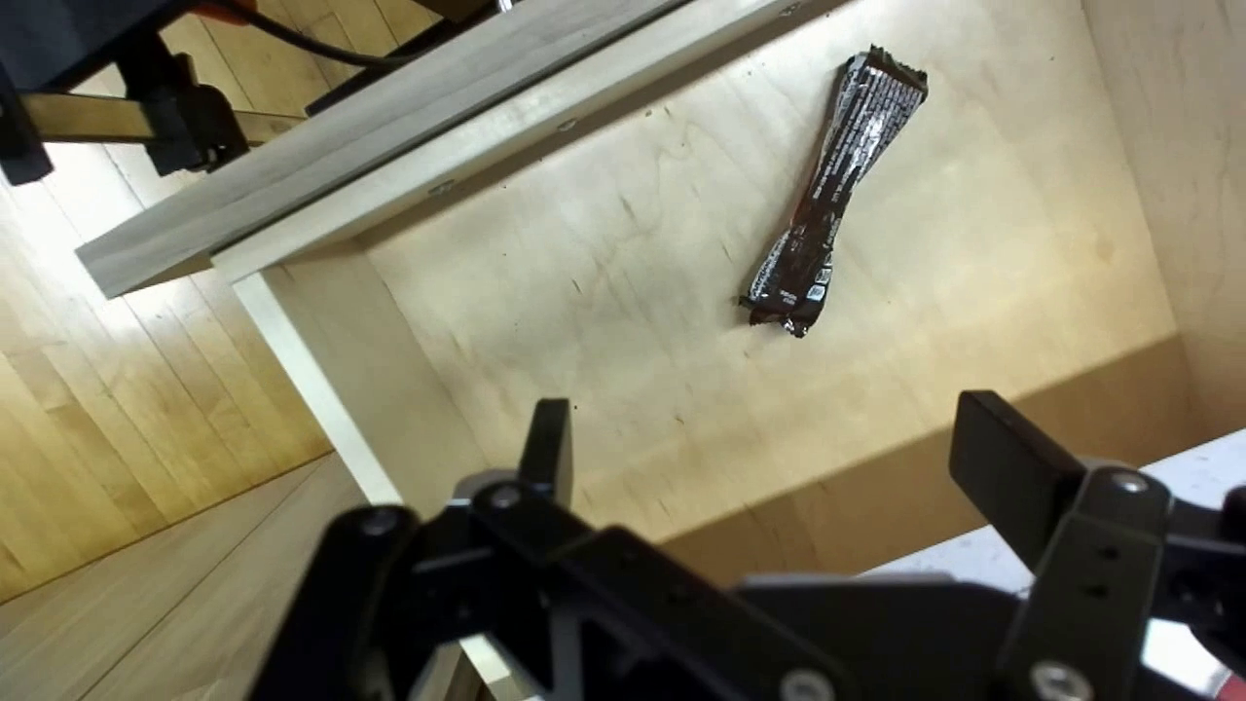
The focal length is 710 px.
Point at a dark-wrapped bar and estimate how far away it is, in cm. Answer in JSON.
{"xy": [827, 200], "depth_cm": 30.5}
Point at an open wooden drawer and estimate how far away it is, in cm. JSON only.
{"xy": [604, 322], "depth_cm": 35.6}
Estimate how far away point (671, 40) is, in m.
0.233
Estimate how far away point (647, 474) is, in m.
0.379
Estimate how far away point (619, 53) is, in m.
0.235
